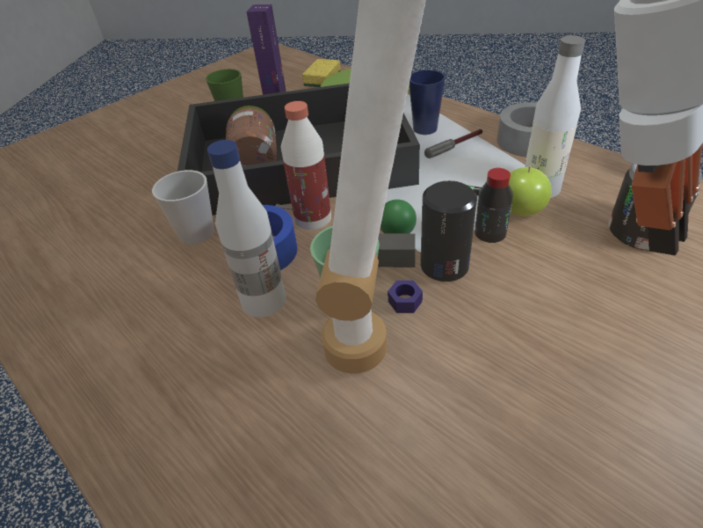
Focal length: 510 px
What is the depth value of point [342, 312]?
Around 20.6 inches.
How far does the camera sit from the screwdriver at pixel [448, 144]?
Around 35.8 inches.
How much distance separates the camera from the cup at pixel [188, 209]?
Around 28.7 inches.
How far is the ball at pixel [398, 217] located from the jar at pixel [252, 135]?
Around 11.8 inches.
